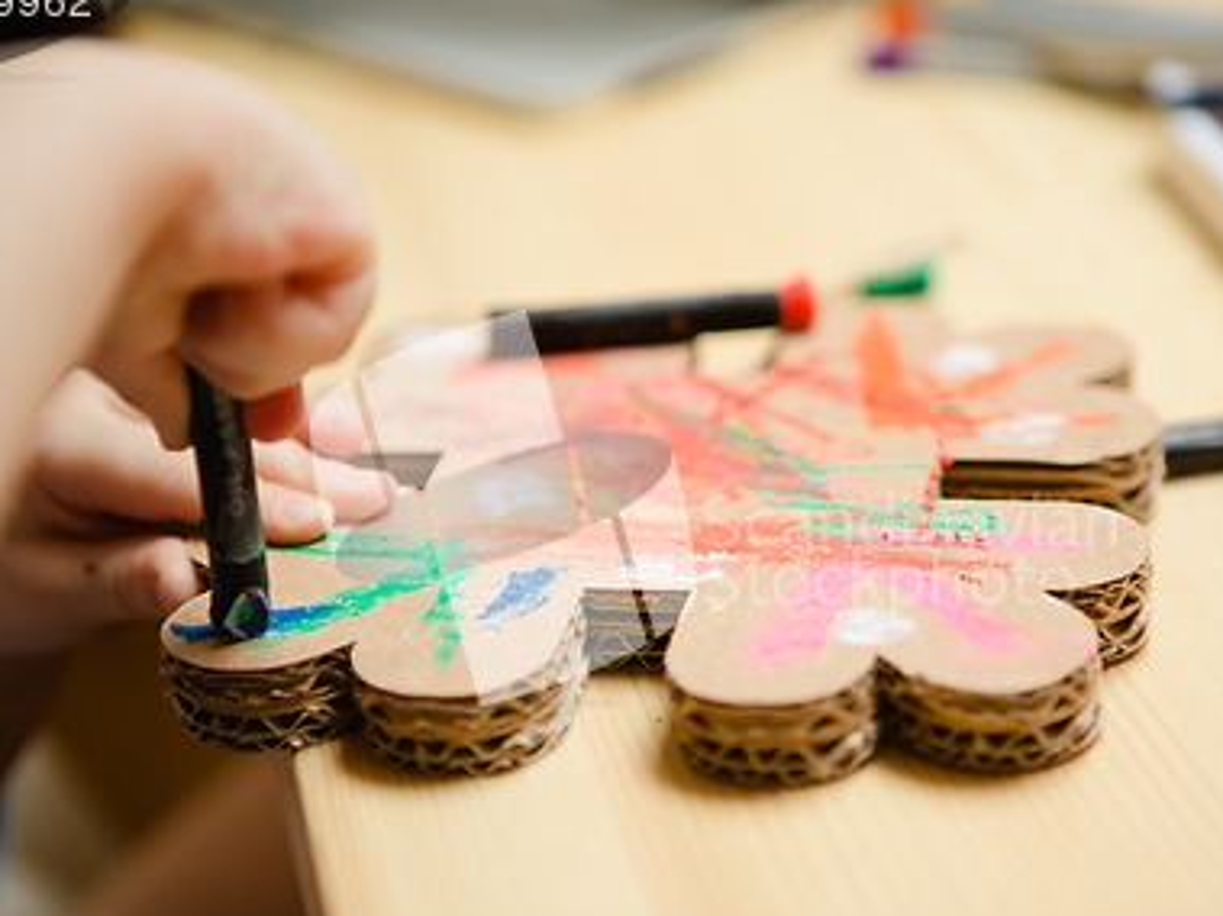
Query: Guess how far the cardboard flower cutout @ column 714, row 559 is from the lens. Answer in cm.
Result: 54.6 centimeters from the camera.
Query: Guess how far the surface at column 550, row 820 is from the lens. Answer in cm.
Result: 50.9 centimeters from the camera.
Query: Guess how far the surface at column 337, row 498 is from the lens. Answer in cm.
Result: 56.9 centimeters from the camera.
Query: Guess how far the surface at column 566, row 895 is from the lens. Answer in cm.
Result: 49.3 centimeters from the camera.
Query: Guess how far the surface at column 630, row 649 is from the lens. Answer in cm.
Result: 54.2 centimeters from the camera.
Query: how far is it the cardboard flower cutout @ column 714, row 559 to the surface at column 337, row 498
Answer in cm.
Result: That's roughly 8.4 centimeters.
